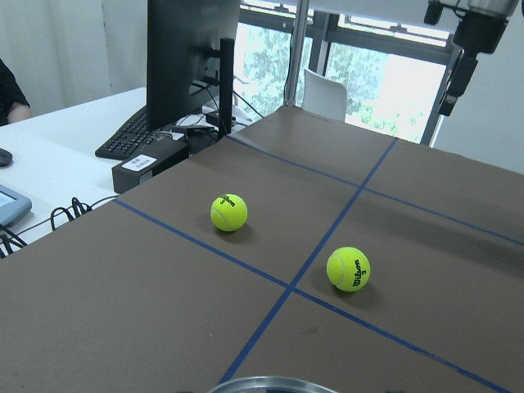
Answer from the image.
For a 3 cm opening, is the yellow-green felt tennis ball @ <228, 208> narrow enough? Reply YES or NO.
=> NO
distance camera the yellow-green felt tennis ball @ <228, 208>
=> 738 mm
